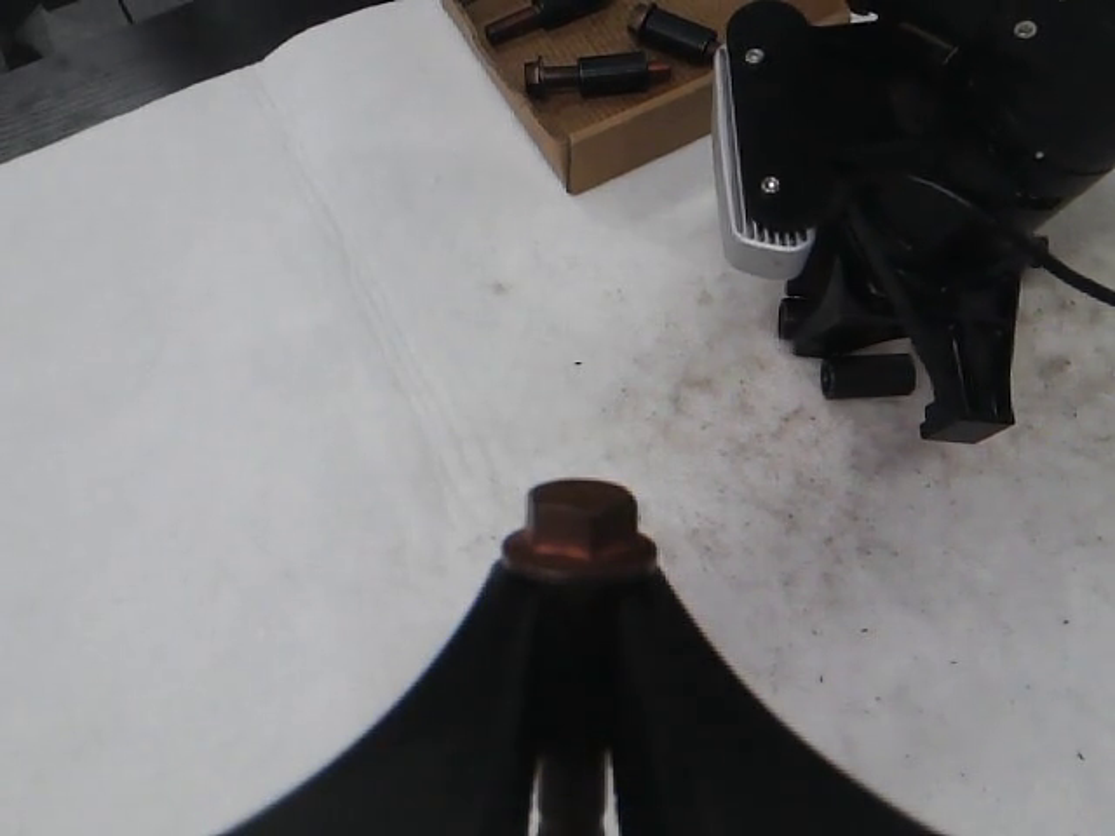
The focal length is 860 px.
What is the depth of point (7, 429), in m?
0.374
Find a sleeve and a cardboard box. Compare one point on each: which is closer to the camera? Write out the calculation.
Sleeve: at (870, 375), depth ~ 35.2 cm
Cardboard box: at (612, 152), depth ~ 40.0 cm
Comparison: 35.2 < 40.0
Answer: sleeve
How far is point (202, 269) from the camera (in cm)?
40.6
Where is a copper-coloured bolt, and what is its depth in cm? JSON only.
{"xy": [579, 523], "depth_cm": 10.5}
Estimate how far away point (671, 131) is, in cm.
40.8
